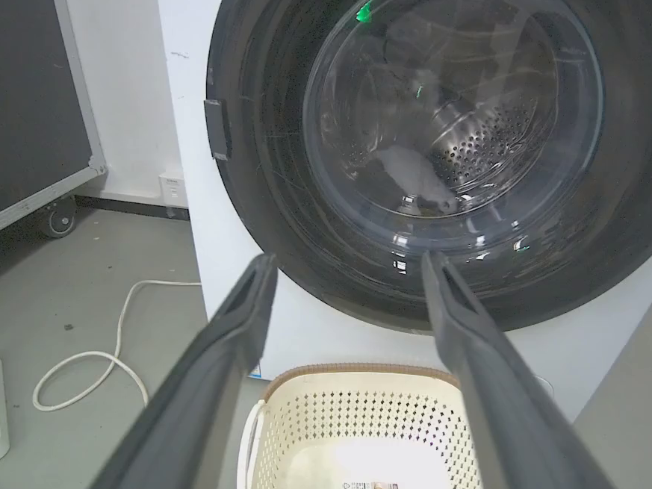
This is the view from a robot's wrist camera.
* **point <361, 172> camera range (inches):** 17.8
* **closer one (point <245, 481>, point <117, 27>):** point <245, 481>
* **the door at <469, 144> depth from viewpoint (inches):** 16.1
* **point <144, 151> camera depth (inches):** 43.7
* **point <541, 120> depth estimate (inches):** 14.6
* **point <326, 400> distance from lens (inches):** 21.3
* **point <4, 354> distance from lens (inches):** 28.8
